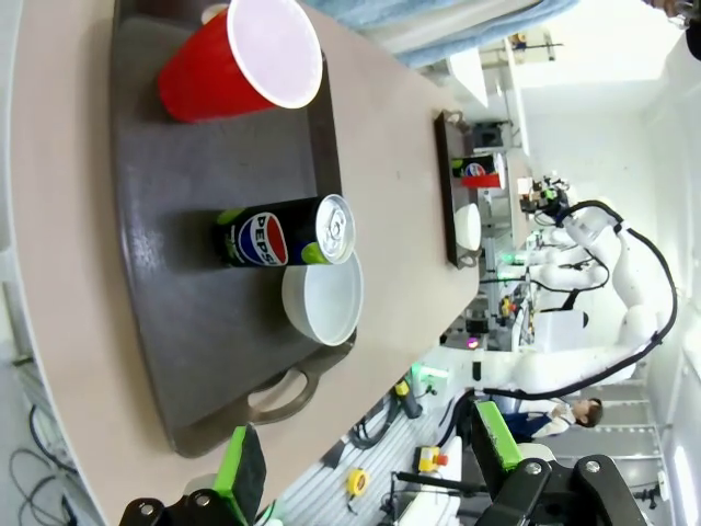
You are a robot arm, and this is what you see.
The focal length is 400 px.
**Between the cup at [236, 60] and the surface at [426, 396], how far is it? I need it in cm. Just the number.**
113.0

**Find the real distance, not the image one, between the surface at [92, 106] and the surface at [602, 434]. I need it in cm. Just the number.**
508.0

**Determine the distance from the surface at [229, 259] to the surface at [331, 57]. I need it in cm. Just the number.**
35.1

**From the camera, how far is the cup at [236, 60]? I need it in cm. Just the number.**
21.7

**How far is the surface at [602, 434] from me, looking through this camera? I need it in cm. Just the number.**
363.1

